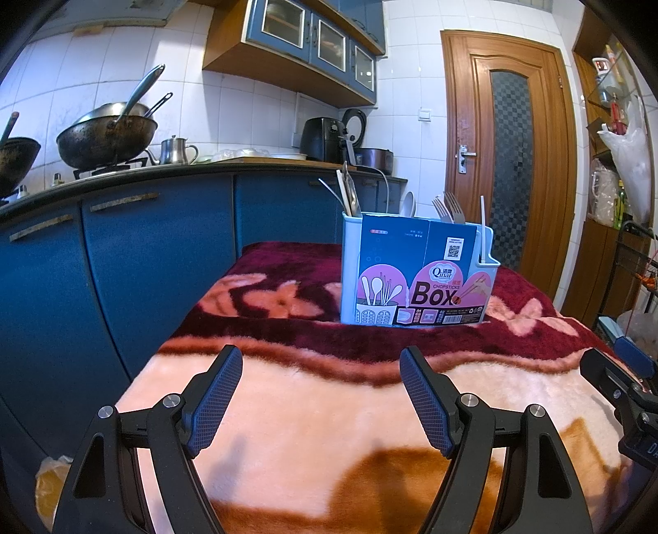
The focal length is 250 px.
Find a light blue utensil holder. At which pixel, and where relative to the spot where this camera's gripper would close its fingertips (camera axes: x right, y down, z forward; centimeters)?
[415,273], offset (9.2, -4.2, 10.9)

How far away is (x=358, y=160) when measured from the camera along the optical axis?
1.363 metres

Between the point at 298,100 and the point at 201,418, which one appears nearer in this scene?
the point at 201,418

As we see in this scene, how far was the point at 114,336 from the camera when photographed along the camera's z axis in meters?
0.401

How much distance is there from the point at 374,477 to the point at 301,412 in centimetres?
6.8

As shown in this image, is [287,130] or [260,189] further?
[287,130]

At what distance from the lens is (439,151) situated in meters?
1.297

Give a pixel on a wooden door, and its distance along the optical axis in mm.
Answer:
(510, 164), 1053 mm

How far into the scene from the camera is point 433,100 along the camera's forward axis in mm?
1184

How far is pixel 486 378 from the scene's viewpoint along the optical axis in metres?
0.177

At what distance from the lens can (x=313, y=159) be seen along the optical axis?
1.169 m

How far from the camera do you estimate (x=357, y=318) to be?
269mm

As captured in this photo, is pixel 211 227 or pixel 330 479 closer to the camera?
pixel 330 479

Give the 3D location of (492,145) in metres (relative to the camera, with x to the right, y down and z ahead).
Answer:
(0.977, -0.784, 1.072)

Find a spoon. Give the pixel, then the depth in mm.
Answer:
[408,203], 265 mm

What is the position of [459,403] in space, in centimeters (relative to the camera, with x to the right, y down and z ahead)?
(4.5, 4.1, 6.9)

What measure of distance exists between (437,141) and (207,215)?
4.634ft

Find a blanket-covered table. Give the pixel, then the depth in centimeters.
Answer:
(329,431), 14.4 centimeters

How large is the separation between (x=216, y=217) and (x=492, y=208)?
1.436 meters

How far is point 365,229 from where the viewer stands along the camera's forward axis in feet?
0.758

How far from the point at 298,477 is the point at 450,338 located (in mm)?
202
